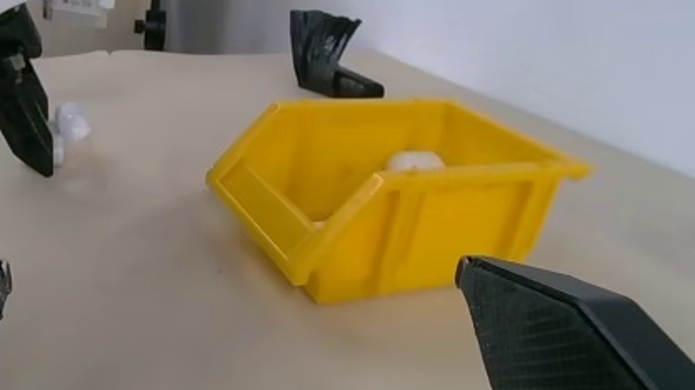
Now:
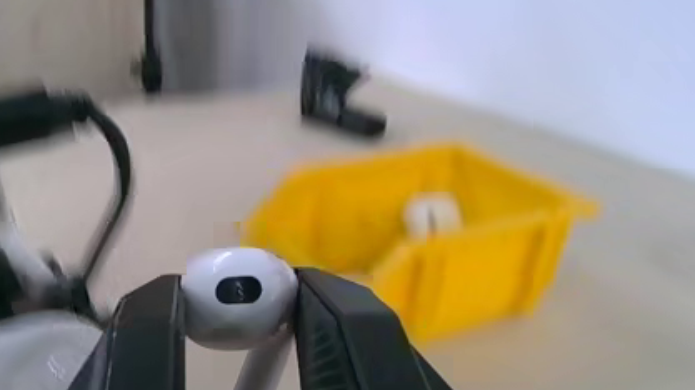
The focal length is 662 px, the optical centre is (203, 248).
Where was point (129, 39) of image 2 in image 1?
out of view
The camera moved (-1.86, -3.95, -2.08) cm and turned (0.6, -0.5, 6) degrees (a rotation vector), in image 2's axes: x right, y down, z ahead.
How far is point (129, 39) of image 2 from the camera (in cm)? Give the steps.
Match in image 1: out of view, so can't triangulate
Depth ≈ 108.3 cm
